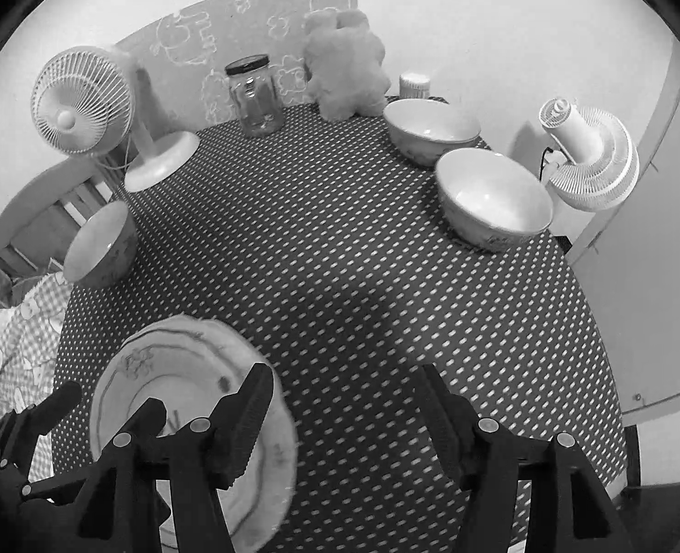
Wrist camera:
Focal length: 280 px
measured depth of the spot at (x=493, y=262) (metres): 0.27
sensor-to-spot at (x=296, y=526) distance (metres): 0.15
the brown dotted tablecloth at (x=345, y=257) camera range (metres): 0.28
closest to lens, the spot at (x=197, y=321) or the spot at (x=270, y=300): spot at (x=197, y=321)
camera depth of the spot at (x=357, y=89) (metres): 0.38
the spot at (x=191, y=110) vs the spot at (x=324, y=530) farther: spot at (x=191, y=110)
